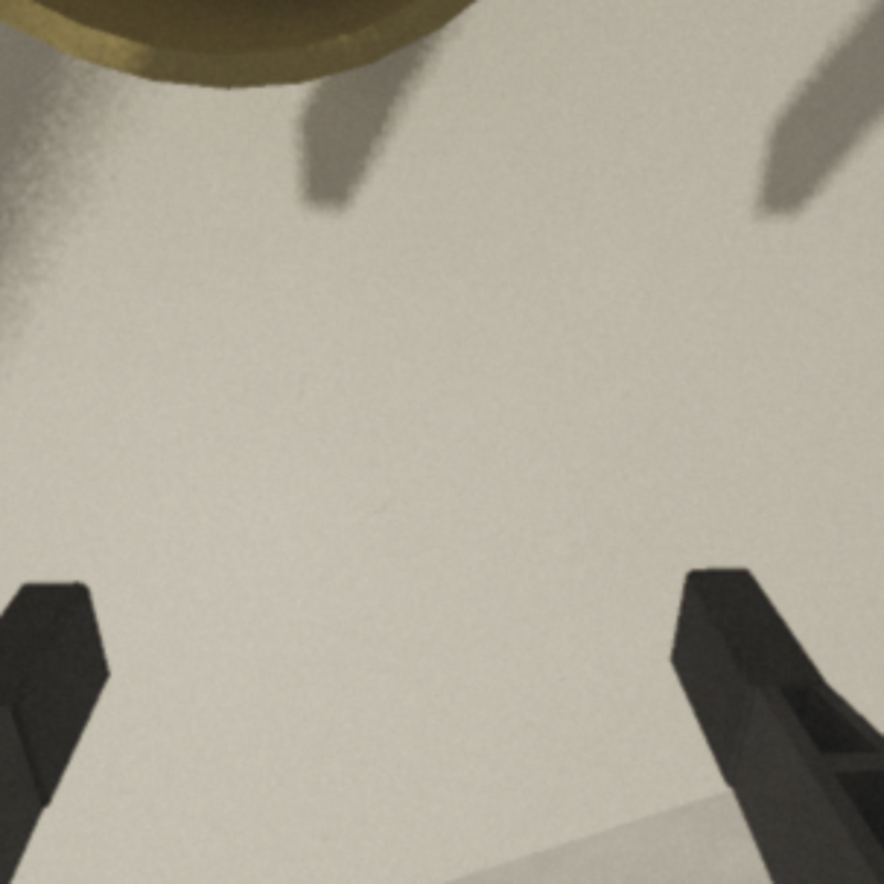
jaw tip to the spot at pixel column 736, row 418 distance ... 111 millimetres
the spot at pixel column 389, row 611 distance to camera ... 206 millimetres
